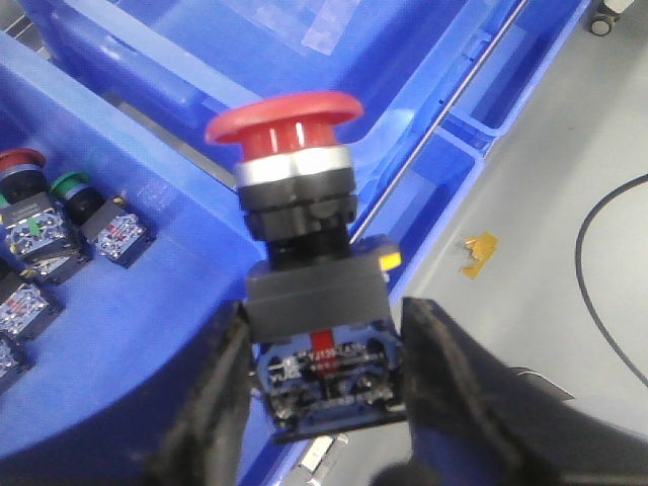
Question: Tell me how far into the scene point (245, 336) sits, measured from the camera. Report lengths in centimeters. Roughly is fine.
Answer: 11 cm.

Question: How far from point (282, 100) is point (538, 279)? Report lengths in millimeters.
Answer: 1252 mm.

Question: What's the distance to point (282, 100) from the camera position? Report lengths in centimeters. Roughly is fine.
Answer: 11 cm.

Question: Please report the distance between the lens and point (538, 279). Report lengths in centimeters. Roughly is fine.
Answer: 123 cm.

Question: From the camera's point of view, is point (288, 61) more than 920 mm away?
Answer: Nope.

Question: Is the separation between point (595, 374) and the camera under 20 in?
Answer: Nope.

